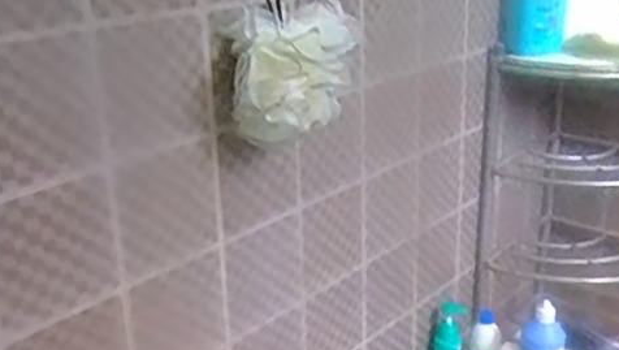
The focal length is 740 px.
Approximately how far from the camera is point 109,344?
33.97 inches

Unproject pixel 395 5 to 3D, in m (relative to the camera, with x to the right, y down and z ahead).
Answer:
(0.128, -0.251, 1.099)

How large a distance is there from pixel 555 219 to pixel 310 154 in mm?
863

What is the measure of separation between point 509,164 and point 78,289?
97.0cm

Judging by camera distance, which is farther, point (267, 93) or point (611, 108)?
point (611, 108)

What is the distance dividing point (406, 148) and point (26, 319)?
2.197 ft

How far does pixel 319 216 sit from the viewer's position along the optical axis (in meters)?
1.09

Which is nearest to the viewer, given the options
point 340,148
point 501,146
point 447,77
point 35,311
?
point 35,311

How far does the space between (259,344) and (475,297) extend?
2.104ft

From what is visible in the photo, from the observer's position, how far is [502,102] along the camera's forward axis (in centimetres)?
141.9

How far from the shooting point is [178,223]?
0.89 metres

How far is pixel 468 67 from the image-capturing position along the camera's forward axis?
1.31 meters

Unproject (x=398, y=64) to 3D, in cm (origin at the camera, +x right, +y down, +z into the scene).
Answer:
(13.8, -17.1, 114.4)

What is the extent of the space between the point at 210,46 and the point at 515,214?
3.168ft

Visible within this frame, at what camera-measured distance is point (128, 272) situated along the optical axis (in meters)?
0.85

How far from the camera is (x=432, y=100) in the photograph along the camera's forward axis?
1.25 m

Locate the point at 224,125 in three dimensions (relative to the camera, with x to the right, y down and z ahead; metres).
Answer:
(-0.103, -0.060, 0.899)

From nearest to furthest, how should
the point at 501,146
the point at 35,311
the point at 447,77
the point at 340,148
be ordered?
the point at 35,311, the point at 340,148, the point at 447,77, the point at 501,146

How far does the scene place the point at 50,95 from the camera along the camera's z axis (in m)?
0.72

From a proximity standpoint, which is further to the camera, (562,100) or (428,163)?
(562,100)

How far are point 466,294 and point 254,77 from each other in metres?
0.87

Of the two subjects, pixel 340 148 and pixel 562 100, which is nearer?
pixel 340 148

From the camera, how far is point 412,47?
1160mm
